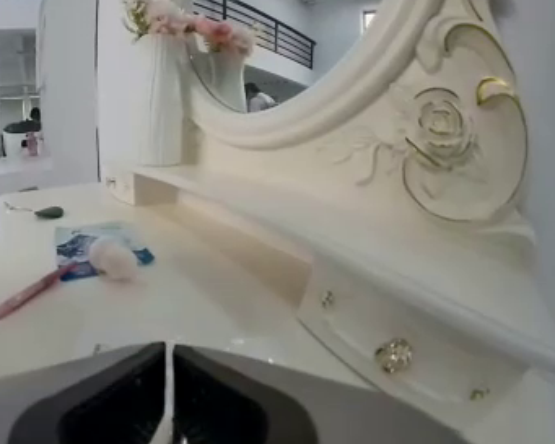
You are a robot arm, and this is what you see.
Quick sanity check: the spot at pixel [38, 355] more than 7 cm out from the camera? yes
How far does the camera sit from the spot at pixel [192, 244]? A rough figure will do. 33 cm
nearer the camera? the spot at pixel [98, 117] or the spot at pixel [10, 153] the spot at pixel [98, 117]
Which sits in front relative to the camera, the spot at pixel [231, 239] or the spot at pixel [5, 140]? the spot at pixel [231, 239]
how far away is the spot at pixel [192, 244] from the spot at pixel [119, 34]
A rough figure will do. 88 cm
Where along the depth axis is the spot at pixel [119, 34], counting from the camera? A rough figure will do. 64 cm
